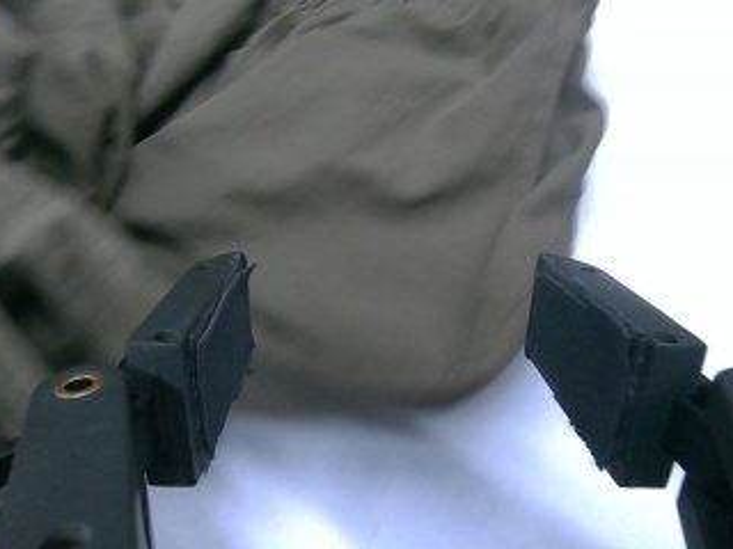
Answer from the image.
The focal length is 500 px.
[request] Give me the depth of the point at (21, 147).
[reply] approx. 19.0 centimeters
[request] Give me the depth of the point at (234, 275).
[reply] approx. 9.1 centimeters
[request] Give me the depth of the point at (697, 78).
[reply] approx. 22.2 centimeters
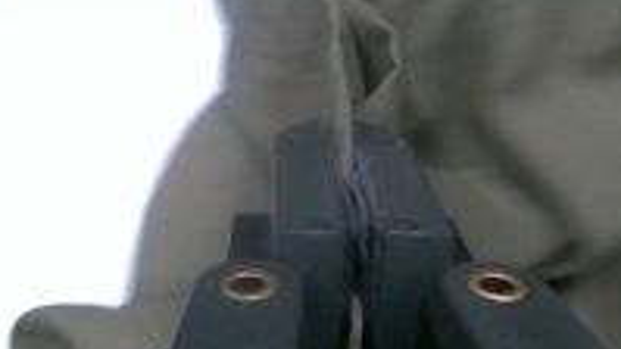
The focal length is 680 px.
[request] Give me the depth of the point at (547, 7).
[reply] approx. 16.7 centimeters
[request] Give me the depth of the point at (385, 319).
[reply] approx. 8.3 centimeters
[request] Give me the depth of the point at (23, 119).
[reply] approx. 21.4 centimeters
